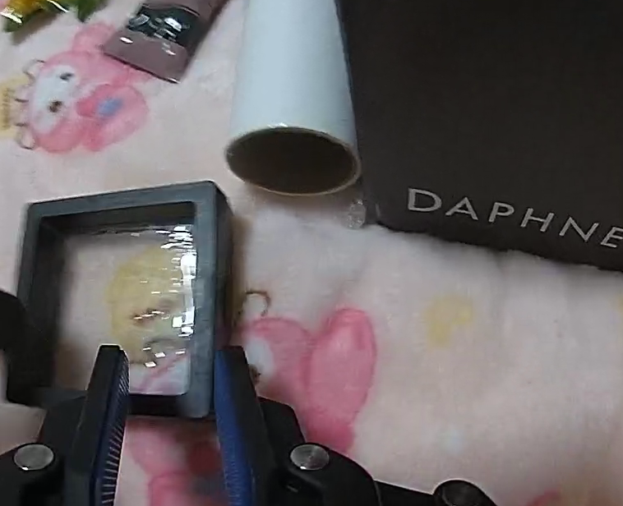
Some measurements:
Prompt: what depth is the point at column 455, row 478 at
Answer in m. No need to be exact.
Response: Roughly 0.12 m.

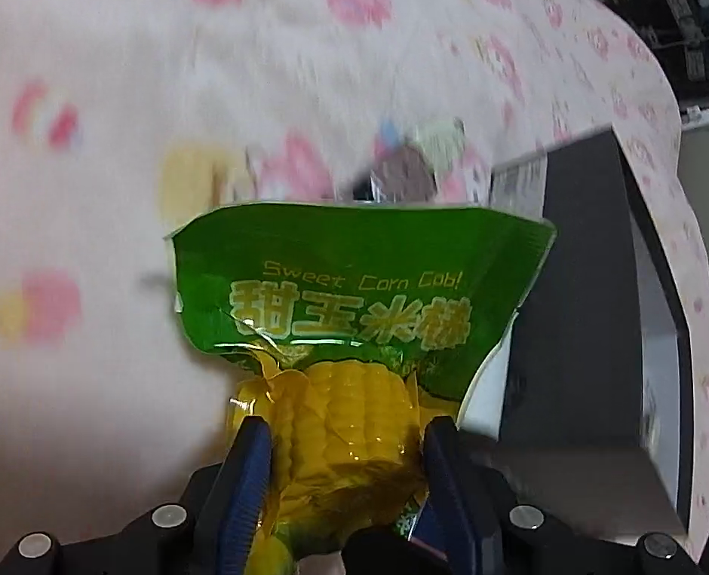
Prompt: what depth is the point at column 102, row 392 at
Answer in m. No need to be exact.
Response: Roughly 0.12 m.

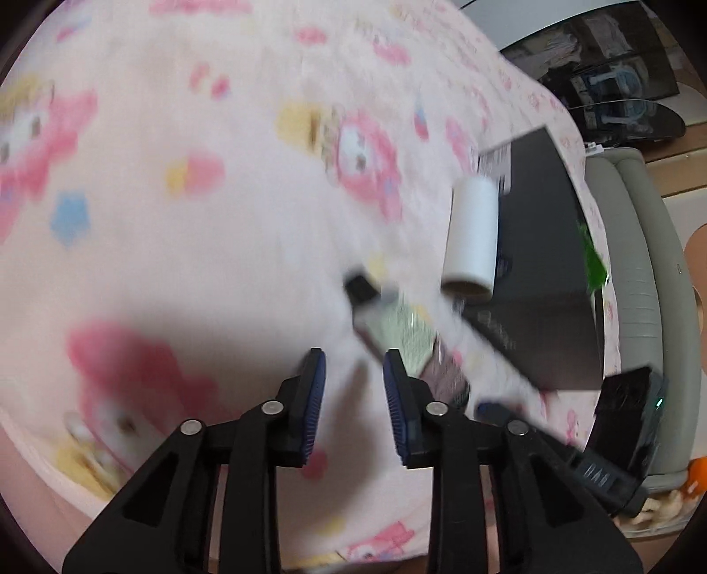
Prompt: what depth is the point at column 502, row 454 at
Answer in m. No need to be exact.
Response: Roughly 0.06 m.

